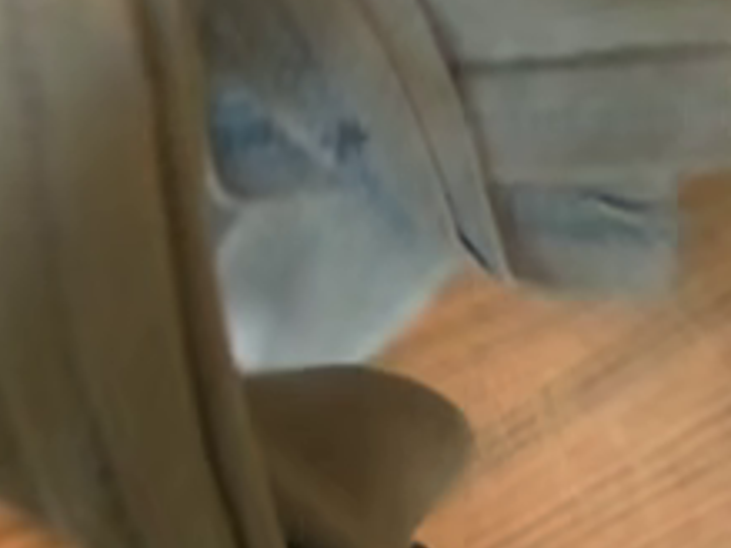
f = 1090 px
Under 10 centimetres from the camera, the spot at pixel x=629, y=299? Reply YES or NO.
NO.
If you stretched a string from the spot at pixel x=468, y=252 straight to the spot at pixel x=499, y=305, how long would it be?
1.4 centimetres.
How far off is the spot at pixel x=542, y=252 from whoever took this picture?
16.8 centimetres.
How far is the spot at pixel x=71, y=111 located from the spot at pixel x=609, y=118?
7.9 centimetres.
Does the spot at pixel x=499, y=305 fall at a range of less than 10 centimetres from the camera? Reply YES or NO.
NO.
